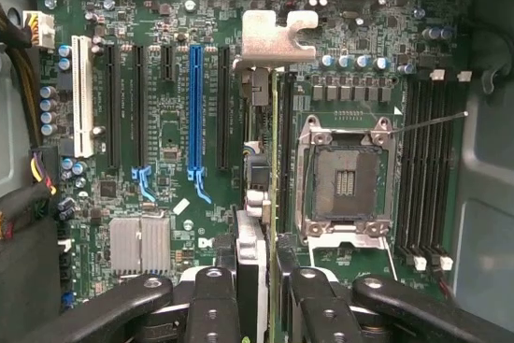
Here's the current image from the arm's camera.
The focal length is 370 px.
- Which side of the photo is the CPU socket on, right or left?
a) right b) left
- a) right
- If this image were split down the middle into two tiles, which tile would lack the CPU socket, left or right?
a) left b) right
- a) left
